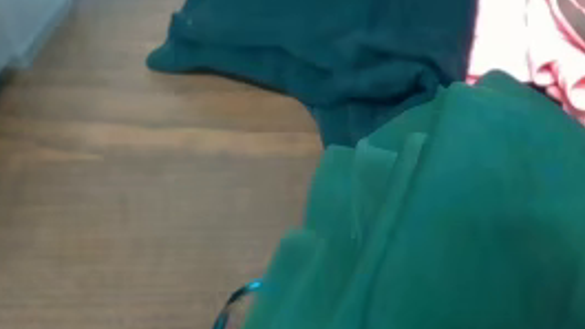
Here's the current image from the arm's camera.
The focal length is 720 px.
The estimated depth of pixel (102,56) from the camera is 380 mm.
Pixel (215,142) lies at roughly 331 mm from the camera.
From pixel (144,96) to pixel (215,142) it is 50 mm.
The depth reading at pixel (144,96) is 357 mm.
